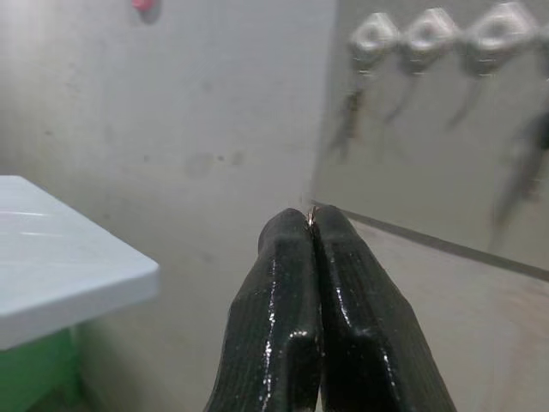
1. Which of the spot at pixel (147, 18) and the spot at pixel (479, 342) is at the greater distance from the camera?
The spot at pixel (147, 18)
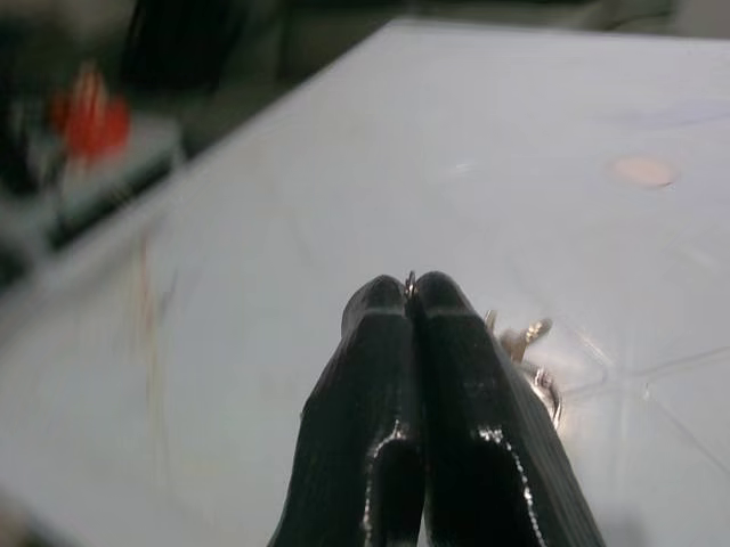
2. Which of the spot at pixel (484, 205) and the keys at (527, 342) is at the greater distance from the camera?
The spot at pixel (484, 205)
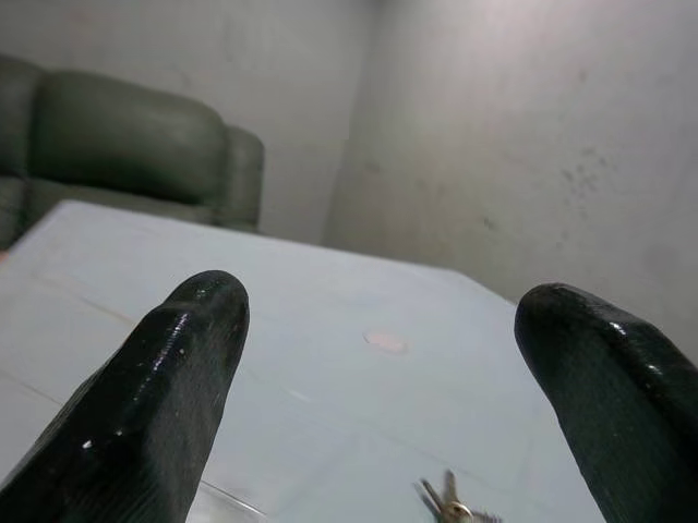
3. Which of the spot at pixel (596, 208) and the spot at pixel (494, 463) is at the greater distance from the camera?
The spot at pixel (596, 208)
